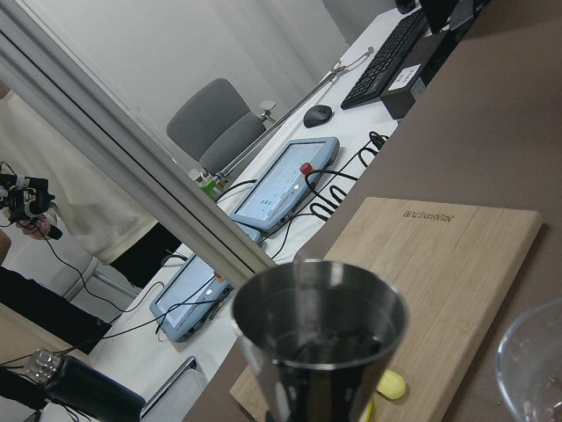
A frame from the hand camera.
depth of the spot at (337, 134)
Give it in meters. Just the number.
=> 1.085
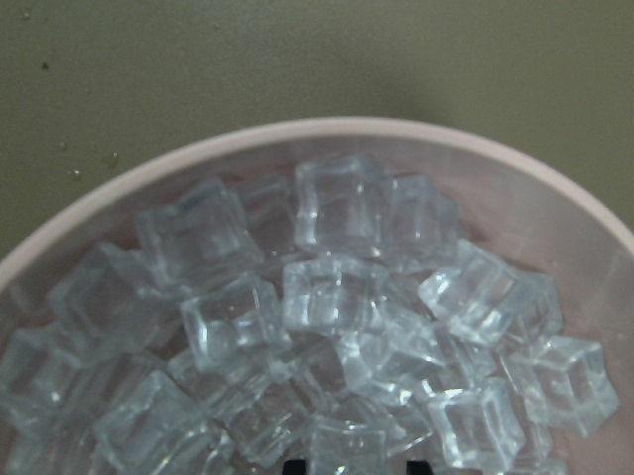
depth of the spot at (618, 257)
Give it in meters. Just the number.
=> 0.113
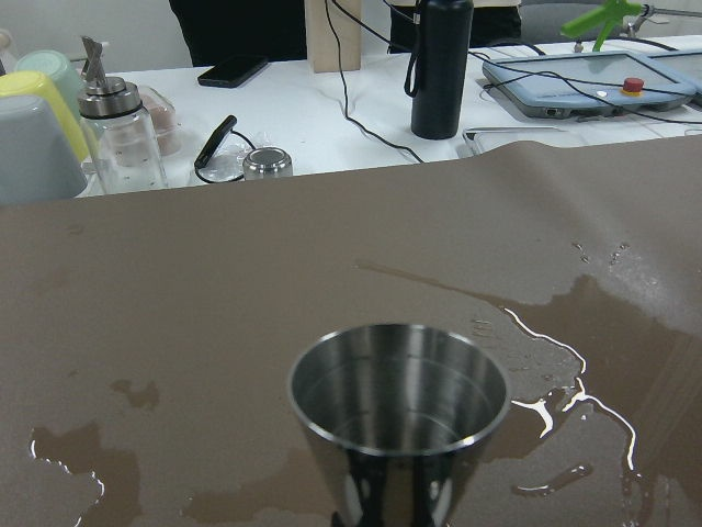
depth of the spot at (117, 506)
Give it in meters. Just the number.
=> 0.219
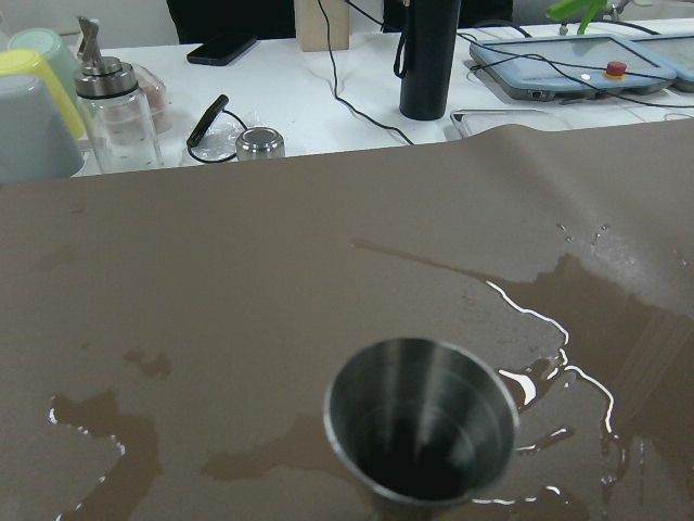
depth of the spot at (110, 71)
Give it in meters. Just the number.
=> 0.435
